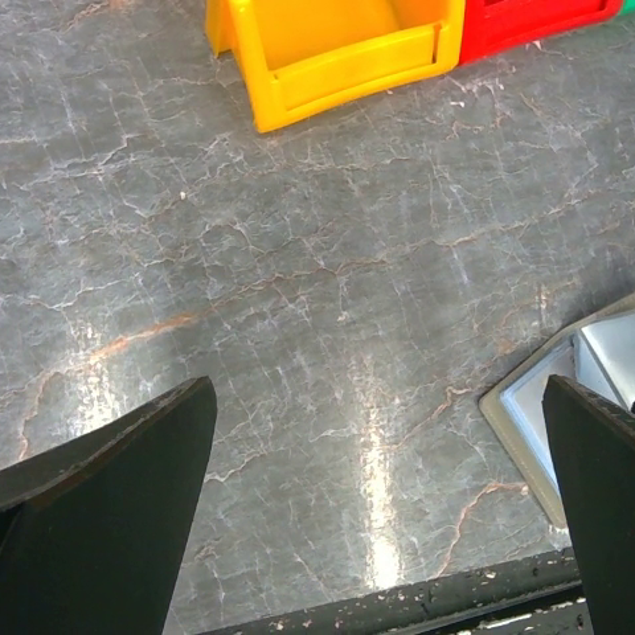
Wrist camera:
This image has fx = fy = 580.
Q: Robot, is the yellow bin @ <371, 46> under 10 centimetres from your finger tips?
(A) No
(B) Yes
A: A
